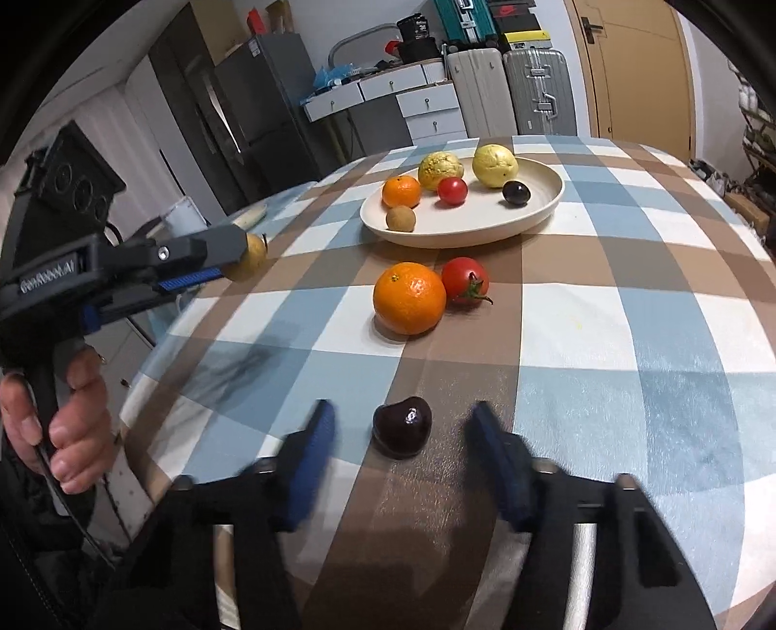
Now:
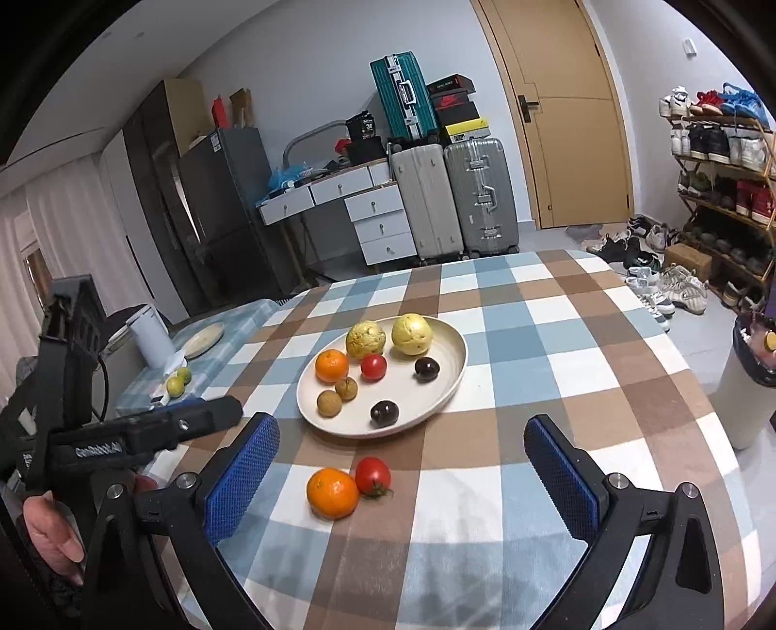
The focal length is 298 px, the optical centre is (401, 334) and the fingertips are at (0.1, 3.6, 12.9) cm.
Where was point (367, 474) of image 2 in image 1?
[458, 274]
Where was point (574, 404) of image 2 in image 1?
[677, 250]
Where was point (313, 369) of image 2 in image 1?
[379, 196]
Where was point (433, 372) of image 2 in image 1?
[524, 196]
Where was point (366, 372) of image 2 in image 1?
[445, 194]
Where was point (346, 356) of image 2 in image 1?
[418, 184]
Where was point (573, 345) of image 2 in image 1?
[664, 206]
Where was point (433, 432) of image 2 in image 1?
[532, 249]
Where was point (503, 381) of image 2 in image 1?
[600, 217]
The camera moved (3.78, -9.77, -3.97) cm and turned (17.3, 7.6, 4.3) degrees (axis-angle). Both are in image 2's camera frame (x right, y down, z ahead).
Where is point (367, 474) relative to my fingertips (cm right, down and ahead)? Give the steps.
Match in image 1: (458, 274)
Lens distortion: too large to triangulate
Estimated depth ≈ 21.6 cm
Right of the camera ≈ -2.6 cm
Down from the camera ≈ 11.1 cm
From the fingertips = (right, down, depth) - fingertips = (-2.6, 11.1, 21.6) - (0.1, 3.6, 12.9) = (-2.7, 7.5, 8.7) cm
Between the fingers? no
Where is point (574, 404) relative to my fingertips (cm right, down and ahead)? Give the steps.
Match in image 1: (677, 250)
Lens distortion: too large to triangulate
Estimated depth ≈ 24.1 cm
Right of the camera ≈ 16.4 cm
Down from the camera ≈ 6.6 cm
From the fingertips = (right, down, depth) - fingertips = (16.4, 6.6, 24.1) - (0.1, 3.6, 12.9) = (16.3, 3.0, 11.2) cm
Between the fingers? no
